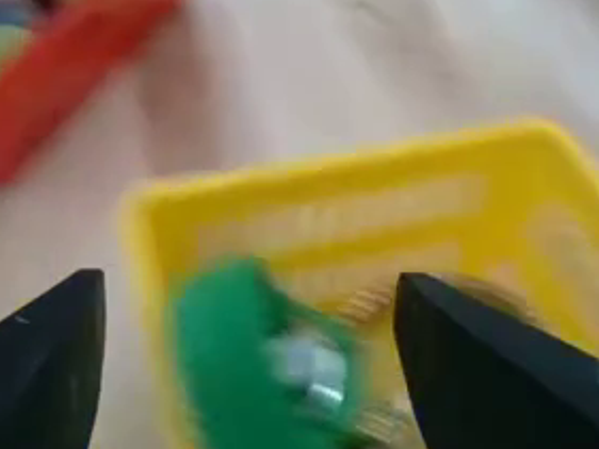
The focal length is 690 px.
Could you estimate how far the yellow bin at pixel column 506, row 256 is from the camera? Use millimetres. Reply in plain English.
The camera is 211 millimetres from the yellow bin at pixel column 506, row 256.
how far between the yellow bin at pixel column 506, row 256 and point column 47, row 158
Use millimetres. Reply in plain English.
Somewhere around 148 millimetres.
What's the depth of point column 359, row 298 in this frame? Use millimetres. Reply in plain English.
I'd say 205 millimetres.
Report the depth difference of point column 305, row 103 with respect to point column 389, row 158. Use millimetres. Reply in plain English.
Approximately 84 millimetres.
How far back from the lens is point column 47, row 158? Use millimetres. Reply in plain English.
Close to 226 millimetres.
